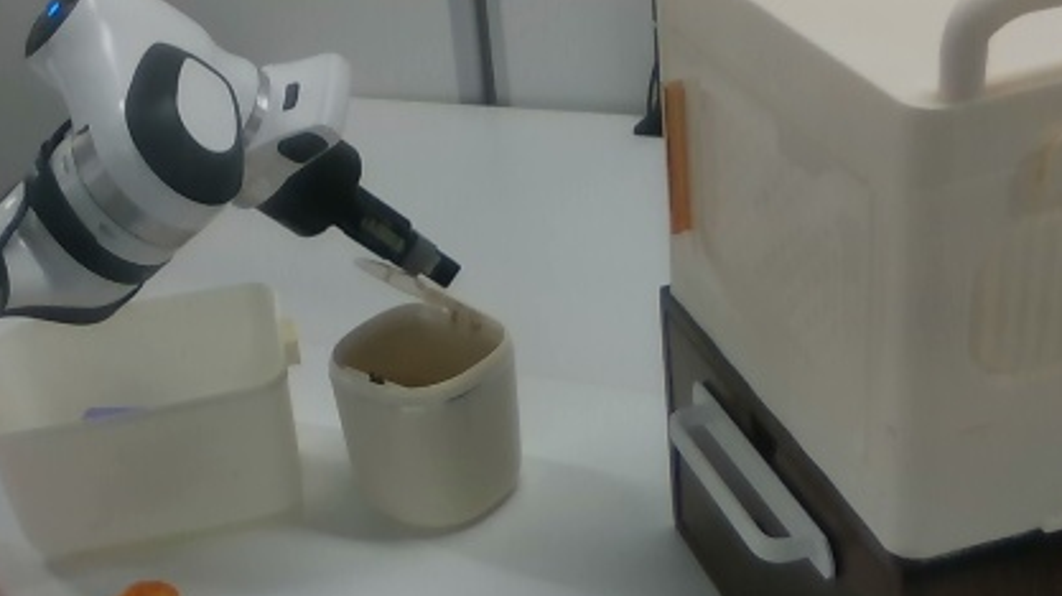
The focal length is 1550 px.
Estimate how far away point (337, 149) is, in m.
1.069
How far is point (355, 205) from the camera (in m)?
1.077
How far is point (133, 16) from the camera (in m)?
0.955
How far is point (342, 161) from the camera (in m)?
1.069
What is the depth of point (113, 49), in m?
0.935
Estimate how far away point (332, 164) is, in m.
1.061
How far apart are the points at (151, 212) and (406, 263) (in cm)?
23.1
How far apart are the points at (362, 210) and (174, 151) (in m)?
0.201
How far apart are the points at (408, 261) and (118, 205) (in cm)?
24.8
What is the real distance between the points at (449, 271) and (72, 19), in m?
0.349
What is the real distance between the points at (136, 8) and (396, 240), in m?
0.237
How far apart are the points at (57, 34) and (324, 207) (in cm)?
21.8
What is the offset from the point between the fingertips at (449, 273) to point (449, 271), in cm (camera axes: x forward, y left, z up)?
-1.7, 0.0, 0.0
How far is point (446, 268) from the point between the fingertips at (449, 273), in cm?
2.1
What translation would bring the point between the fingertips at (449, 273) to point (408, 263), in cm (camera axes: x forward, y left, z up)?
-7.9, 3.0, -0.2
